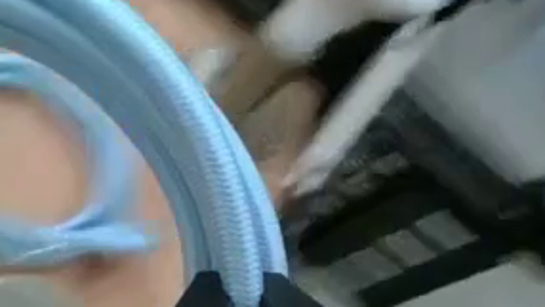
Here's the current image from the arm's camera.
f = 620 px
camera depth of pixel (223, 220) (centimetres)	10
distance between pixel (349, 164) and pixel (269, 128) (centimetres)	15
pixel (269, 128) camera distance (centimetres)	46
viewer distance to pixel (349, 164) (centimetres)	59
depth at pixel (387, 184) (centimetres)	58
